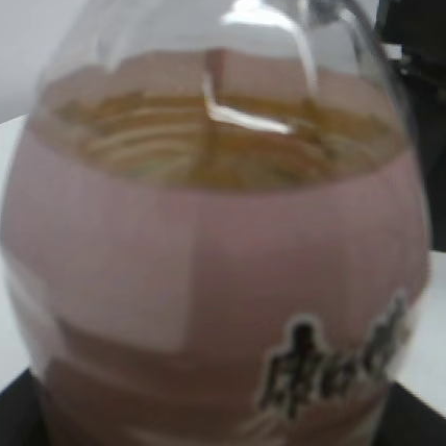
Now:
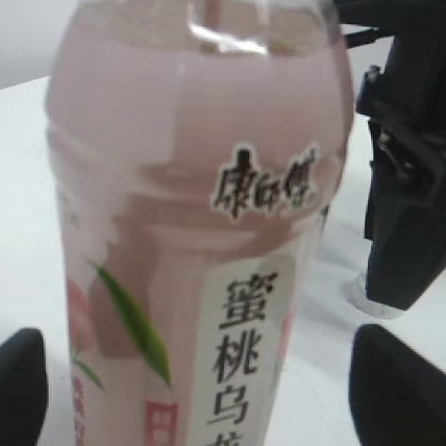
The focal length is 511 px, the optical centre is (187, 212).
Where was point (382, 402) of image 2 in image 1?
on the gripper
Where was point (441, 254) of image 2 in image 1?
moved
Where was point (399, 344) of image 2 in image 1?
on the gripper
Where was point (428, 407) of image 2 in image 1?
on the gripper
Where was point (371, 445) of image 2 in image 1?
on the gripper
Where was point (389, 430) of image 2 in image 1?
on the gripper
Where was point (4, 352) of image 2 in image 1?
on the gripper
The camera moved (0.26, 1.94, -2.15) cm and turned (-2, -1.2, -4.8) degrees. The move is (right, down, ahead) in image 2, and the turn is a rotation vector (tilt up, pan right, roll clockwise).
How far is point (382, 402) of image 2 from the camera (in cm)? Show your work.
In image 1: it moves with the camera, so can't triangulate
Depth ≈ 10.2 cm
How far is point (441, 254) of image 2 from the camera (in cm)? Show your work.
In image 1: it moved, so can't triangulate
Depth ≈ 21.5 cm
